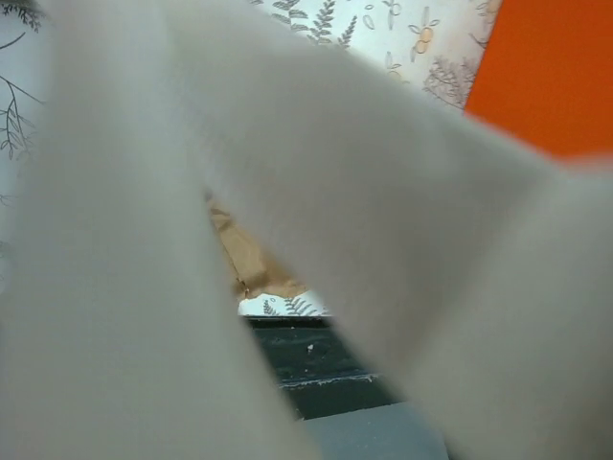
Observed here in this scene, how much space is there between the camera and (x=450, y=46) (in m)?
0.264

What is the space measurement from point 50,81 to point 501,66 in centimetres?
28.6

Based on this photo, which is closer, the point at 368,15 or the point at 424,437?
the point at 368,15

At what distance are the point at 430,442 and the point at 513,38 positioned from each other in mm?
551

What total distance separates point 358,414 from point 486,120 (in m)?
0.341

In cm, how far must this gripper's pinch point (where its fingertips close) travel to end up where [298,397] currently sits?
26.0

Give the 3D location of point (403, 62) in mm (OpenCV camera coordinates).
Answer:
(71, -115, 252)

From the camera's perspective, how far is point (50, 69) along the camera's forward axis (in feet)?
0.564

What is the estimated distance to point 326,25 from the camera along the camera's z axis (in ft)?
0.719

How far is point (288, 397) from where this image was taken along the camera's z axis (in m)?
0.360

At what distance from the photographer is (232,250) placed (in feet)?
0.679

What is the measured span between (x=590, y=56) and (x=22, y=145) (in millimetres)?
325

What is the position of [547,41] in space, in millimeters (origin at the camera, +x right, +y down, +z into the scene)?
(166, -128, 248)

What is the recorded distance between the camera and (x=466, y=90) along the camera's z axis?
28.8 centimetres

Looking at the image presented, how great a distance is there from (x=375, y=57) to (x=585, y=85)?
0.131 m

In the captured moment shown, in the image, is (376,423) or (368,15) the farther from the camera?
(376,423)

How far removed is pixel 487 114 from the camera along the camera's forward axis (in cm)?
28.3

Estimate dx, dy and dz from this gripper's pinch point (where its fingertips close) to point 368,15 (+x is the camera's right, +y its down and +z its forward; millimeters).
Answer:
(44, -151, 78)

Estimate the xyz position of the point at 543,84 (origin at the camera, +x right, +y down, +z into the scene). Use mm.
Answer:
(166, -101, 251)

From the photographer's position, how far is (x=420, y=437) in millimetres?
543

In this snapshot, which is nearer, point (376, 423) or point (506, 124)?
point (506, 124)

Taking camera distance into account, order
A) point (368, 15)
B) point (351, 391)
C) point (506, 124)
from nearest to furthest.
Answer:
1. point (368, 15)
2. point (506, 124)
3. point (351, 391)

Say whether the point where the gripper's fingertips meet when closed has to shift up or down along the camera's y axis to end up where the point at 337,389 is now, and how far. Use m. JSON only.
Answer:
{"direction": "down", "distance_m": 0.145}

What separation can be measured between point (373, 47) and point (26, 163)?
0.208m

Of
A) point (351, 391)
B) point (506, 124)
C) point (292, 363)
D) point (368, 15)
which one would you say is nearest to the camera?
point (368, 15)

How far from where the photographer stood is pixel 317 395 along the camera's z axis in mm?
381
